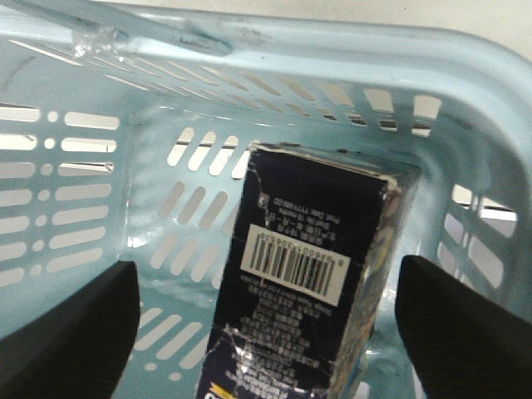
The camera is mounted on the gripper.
**What's the distance to the light blue slotted plastic basket seen at <126, 136> from the camera position? Round it.**
The light blue slotted plastic basket seen at <126, 136> sits about 0.31 m away.

**Lateral shift needed to align the end effector with the light blue slotted plastic basket seen at <126, 136>? Round it.**
0.10 m to the left or so.

